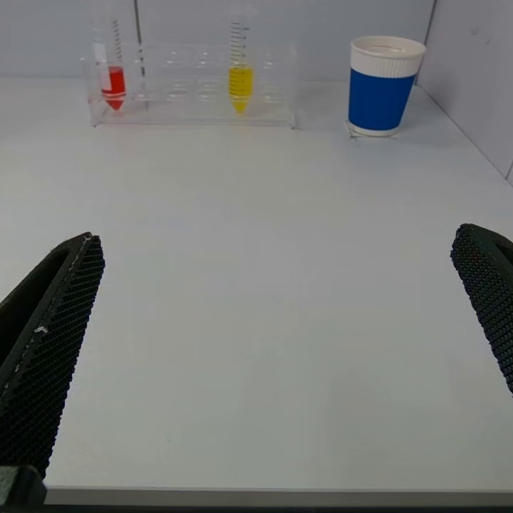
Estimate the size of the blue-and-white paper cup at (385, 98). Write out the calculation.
Real span: about 11.0 cm
Endpoints: (384, 135), (389, 36)
Apparent span = sqrt((389 - 384)^2 + (135 - 36)^2) = 99 px
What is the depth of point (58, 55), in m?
0.659
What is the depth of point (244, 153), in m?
0.488
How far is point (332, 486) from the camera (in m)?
0.215
